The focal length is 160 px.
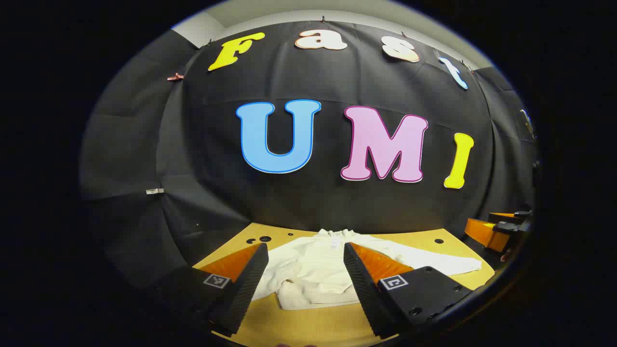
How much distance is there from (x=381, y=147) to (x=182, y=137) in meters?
0.917

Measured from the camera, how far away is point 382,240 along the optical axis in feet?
1.895

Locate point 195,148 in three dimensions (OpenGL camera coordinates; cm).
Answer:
(-55.0, 16.3, -59.9)

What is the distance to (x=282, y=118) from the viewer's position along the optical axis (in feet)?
1.741

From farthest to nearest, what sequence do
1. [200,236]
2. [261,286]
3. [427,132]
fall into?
[200,236] > [427,132] > [261,286]

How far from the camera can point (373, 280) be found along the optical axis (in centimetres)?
7.3

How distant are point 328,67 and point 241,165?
0.570m

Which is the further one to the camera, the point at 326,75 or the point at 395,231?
the point at 395,231

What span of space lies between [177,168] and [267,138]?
50.6cm

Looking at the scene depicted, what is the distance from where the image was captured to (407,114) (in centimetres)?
44.6

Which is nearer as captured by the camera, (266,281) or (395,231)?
(266,281)

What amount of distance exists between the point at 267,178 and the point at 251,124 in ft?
0.837

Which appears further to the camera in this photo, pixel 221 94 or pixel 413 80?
pixel 221 94

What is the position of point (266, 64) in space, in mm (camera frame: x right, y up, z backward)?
(-171, 530, -456)

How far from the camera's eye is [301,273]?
404 mm

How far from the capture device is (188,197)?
58.7 centimetres

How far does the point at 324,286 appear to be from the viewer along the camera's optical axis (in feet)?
1.102

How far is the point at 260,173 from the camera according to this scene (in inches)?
24.22

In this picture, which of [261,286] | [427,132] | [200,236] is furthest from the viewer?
[200,236]

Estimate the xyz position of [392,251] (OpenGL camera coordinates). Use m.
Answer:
(0.341, -0.336, -0.488)

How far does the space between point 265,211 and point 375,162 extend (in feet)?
1.757

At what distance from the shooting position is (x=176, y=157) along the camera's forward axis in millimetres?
559

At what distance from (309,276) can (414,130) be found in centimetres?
68.3
